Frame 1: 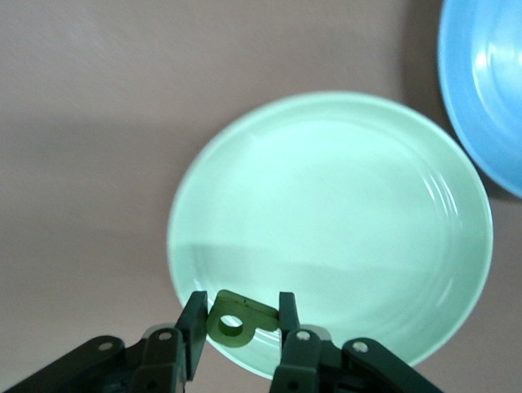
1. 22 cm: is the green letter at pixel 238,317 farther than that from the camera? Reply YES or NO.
NO
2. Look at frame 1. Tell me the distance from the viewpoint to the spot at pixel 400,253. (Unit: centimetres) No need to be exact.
22
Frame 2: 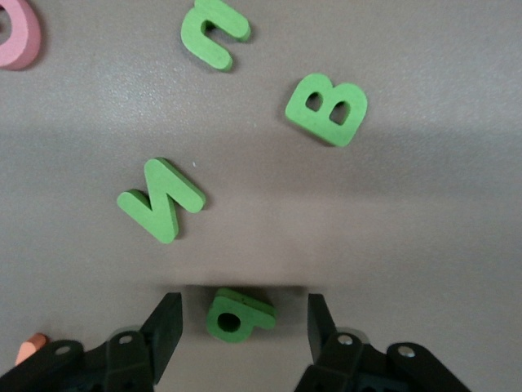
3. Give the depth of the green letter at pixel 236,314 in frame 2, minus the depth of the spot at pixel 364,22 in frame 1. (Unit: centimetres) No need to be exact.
-3
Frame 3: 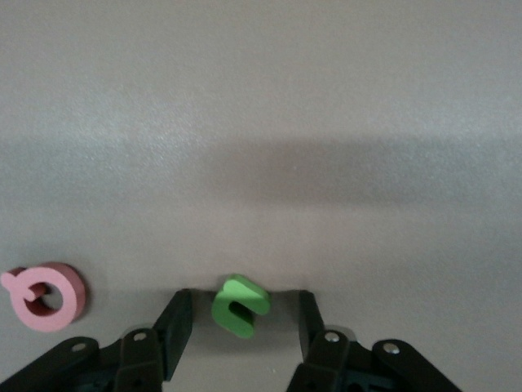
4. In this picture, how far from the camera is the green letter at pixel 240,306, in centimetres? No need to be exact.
16
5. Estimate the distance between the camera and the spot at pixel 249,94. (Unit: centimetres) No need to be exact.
14
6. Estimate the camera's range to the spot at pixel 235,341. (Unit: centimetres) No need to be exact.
16
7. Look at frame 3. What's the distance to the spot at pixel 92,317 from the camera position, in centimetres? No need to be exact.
16
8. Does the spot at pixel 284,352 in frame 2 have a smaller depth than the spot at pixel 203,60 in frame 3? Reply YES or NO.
NO
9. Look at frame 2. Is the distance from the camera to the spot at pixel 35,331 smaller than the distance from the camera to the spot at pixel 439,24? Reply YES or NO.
NO
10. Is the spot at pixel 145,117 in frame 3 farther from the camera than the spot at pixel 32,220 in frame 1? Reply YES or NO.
NO
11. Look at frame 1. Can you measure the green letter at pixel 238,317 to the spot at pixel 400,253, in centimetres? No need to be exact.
13
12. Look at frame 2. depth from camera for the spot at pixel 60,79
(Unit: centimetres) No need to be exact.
14
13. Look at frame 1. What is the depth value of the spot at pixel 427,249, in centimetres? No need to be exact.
22
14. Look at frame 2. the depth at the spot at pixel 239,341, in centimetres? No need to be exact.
16
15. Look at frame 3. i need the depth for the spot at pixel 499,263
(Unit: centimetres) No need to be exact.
15
